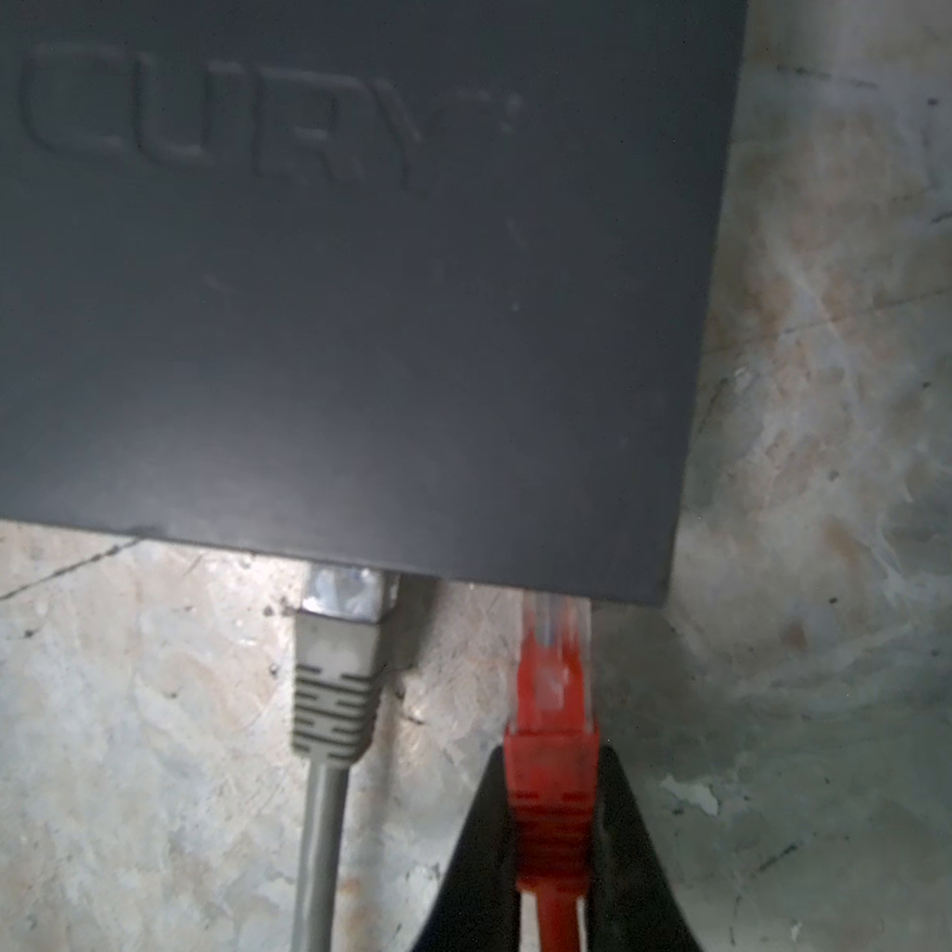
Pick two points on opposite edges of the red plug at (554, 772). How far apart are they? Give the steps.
True size ~ 1.2 cm
Edge pixels: (505, 772), (596, 772)
Apparent size = 596 - 505 = 91 px
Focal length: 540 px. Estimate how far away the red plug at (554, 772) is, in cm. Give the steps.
Distance from the camera = focal length * true size / apparent size = 540 * 1.2 / 91 = 7.1 cm
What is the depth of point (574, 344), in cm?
6.6
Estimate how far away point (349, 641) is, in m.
0.078
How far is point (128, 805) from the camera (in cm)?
10.0
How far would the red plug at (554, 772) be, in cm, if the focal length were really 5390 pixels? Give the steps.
Distance from the camera = focal length * true size / apparent size = 5390 * 1.2 / 91 = 71.1 cm
